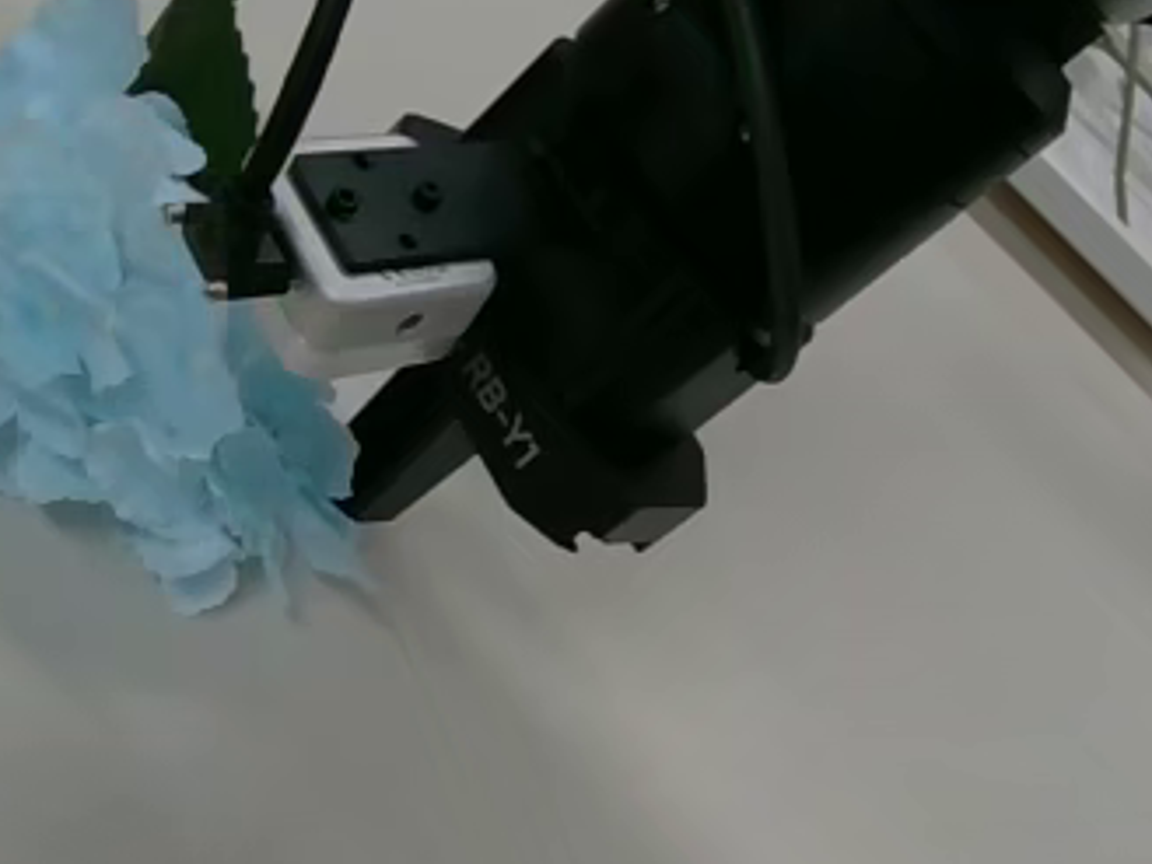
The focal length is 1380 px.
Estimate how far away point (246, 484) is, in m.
0.360
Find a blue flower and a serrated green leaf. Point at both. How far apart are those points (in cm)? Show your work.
Blue flower: at (57, 306), depth ≈ 34.2 cm
Serrated green leaf: at (197, 50), depth ≈ 35.2 cm
Gap in the image plane ≈ 7.5 cm
Depth gap = 35.2 - 34.2 = 1.0 cm
Straight-line distance = sqrt(gap in the image plane^2 + depth gap^2) = sqrt(7.5^2 + 1.0^2) = 7.6 cm
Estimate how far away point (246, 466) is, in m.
0.356
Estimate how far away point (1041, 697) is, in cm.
52.1
